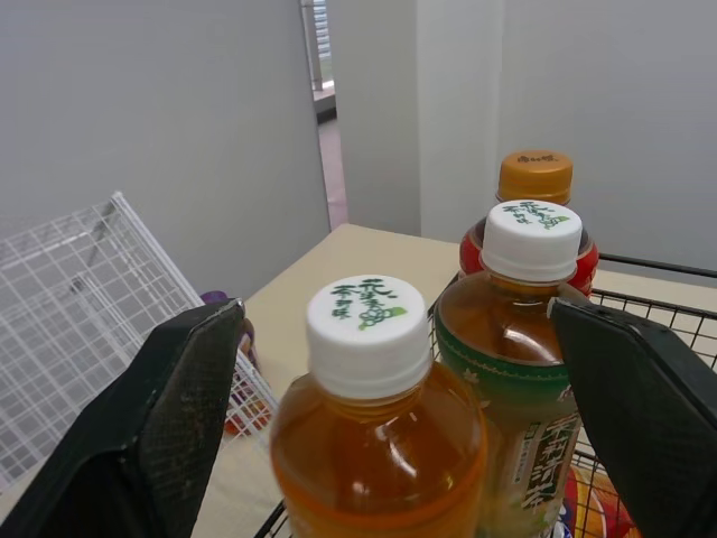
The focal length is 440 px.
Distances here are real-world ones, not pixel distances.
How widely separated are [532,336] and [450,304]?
0.031 meters

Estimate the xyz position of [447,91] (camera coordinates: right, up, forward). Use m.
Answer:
(0.152, 0.325, 0.792)

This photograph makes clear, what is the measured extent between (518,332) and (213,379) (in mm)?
96

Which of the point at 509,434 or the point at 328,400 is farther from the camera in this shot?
the point at 509,434

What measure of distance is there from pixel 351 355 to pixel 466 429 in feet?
0.151

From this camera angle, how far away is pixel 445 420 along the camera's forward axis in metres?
0.111

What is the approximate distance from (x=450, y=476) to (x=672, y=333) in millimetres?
59

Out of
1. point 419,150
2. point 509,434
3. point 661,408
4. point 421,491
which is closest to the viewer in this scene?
point 661,408

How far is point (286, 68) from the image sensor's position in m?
0.802

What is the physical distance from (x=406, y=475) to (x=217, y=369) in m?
0.051

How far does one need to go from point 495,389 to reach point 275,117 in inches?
30.07

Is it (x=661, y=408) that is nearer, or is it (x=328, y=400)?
(x=661, y=408)

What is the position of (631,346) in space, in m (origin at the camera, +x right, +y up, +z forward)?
(0.044, -0.012, 0.072)

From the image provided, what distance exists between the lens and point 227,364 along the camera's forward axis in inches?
3.38

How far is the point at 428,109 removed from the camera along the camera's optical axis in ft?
2.518

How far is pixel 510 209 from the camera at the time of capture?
139 millimetres

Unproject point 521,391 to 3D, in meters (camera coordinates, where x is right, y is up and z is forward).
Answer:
(0.049, -0.037, 0.136)

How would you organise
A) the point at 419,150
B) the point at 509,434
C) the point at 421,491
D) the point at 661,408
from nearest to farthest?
the point at 661,408
the point at 421,491
the point at 509,434
the point at 419,150

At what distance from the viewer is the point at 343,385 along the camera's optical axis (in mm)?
93

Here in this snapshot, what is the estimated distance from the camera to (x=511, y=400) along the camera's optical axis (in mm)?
140

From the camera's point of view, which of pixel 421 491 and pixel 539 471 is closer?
pixel 421 491

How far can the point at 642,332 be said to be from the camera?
7.2 centimetres

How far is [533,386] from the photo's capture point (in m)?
0.134
